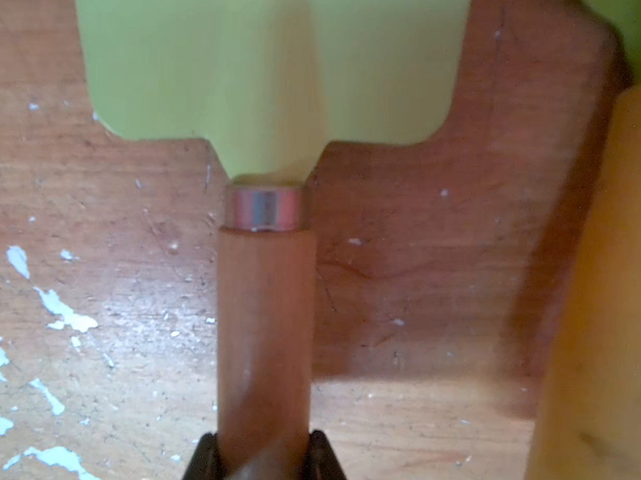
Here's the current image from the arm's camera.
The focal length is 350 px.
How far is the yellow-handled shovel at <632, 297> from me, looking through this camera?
Around 86 mm.
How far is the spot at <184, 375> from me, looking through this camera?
Around 107 mm.
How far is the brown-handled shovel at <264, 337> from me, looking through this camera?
Around 73 mm.
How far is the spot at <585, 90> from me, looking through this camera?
Around 95 mm.
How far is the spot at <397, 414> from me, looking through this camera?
Around 116 mm.
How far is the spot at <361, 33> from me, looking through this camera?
Around 72 mm.
